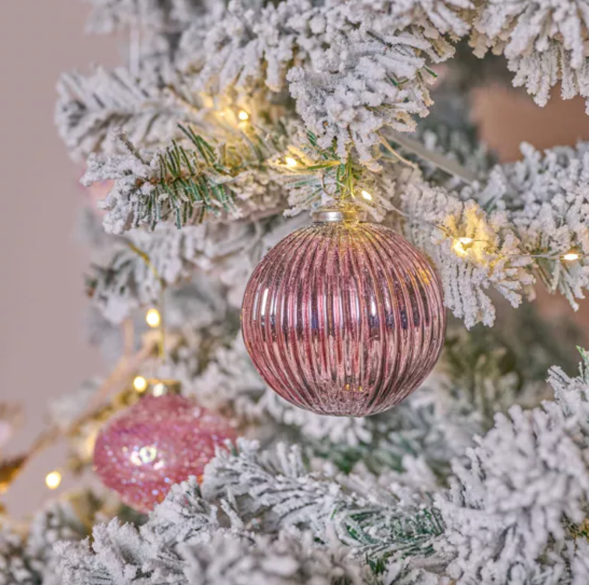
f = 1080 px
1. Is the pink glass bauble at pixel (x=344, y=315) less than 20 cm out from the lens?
no
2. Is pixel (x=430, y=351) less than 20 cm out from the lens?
no
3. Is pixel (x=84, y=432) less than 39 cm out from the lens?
no
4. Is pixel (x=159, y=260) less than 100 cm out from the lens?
yes
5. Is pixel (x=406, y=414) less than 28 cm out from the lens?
no
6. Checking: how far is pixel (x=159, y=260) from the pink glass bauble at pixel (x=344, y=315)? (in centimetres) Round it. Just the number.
14
